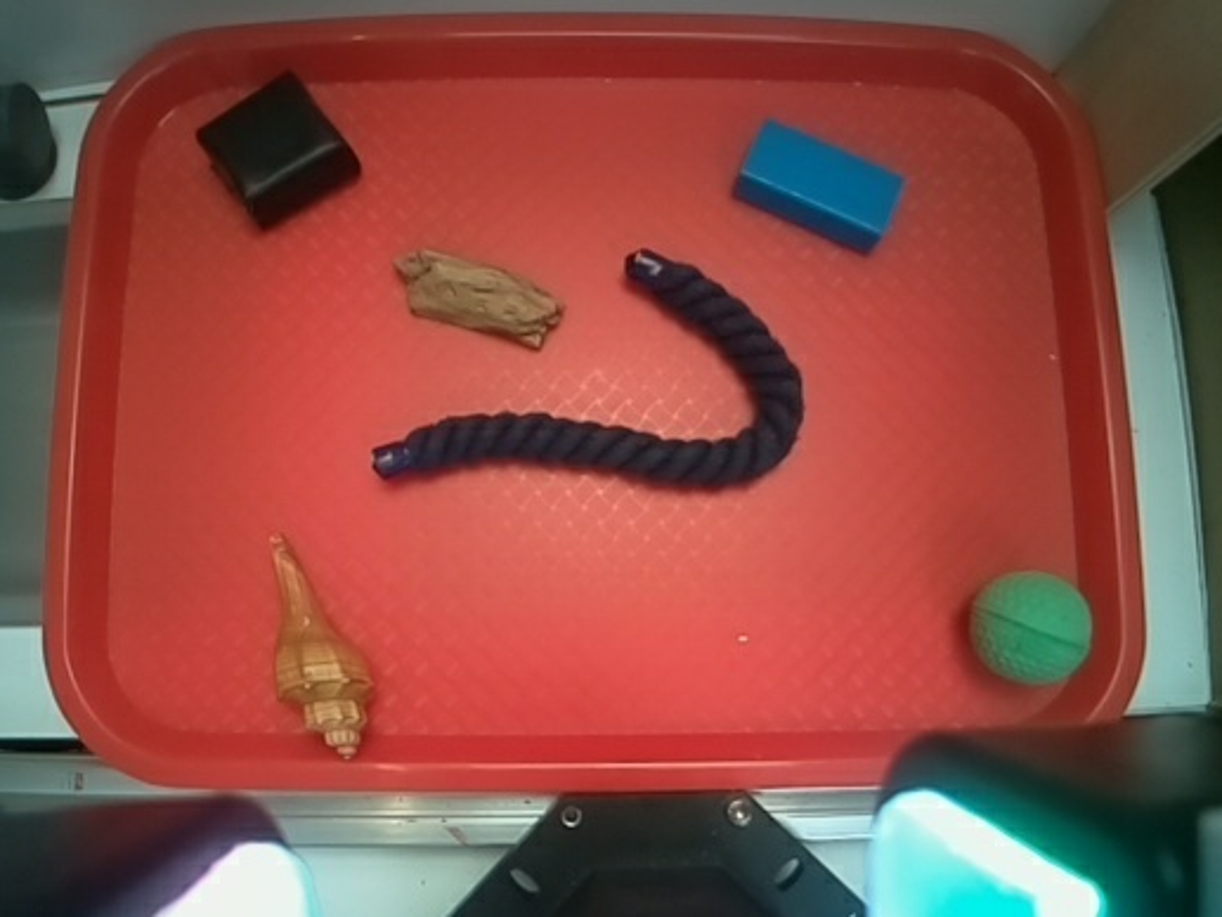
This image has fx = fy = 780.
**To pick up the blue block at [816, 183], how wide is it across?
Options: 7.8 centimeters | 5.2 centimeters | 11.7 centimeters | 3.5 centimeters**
3.5 centimeters

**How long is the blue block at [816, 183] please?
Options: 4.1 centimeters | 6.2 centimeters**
6.2 centimeters

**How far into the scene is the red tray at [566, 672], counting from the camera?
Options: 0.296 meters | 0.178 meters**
0.296 meters

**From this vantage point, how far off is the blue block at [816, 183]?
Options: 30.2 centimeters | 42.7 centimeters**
30.2 centimeters

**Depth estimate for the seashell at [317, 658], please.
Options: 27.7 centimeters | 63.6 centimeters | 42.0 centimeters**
27.7 centimeters

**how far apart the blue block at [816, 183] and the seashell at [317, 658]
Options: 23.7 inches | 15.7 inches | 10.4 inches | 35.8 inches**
10.4 inches

